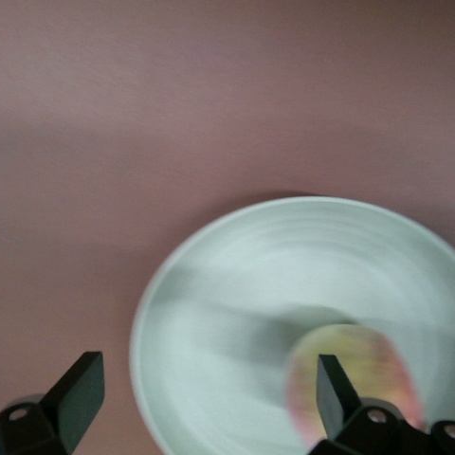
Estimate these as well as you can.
Q: Distance and direction, both horizontal and vertical, from the gripper's aim to the peach at (364, 365)?
A: 0.074 metres to the right; 0.010 metres down
Q: How far forward of the tool tip is the peach at (364, 365), along the tool axis?
A: 0.017 metres
